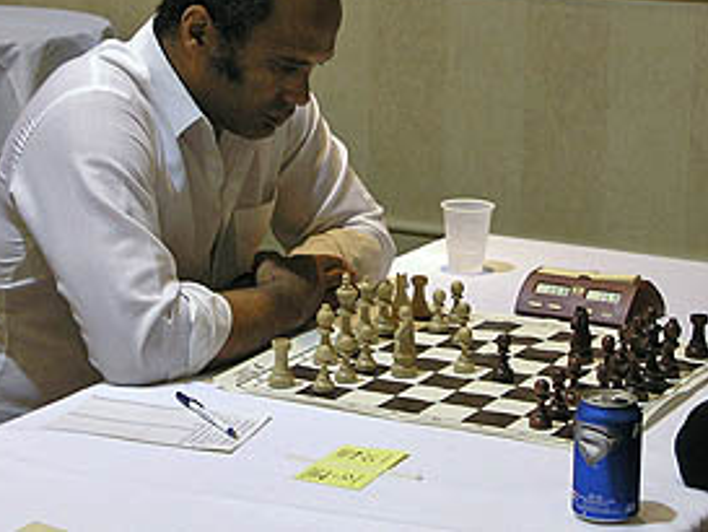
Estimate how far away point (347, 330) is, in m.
2.227
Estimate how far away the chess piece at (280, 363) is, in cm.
213.7
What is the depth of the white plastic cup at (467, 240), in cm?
279.1
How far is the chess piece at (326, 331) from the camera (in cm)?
222.9
